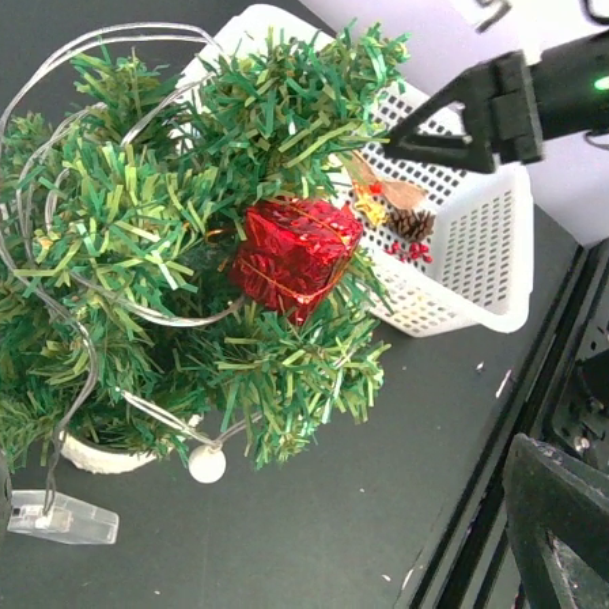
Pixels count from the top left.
Need to know: does aligning with the red foil gift ornament located at column 295, row 254 require a leftward move of the jaws?
nope

How far from the camera would you say the red foil gift ornament located at column 295, row 254 is (centimetres)? No need to be exact.
17 centimetres

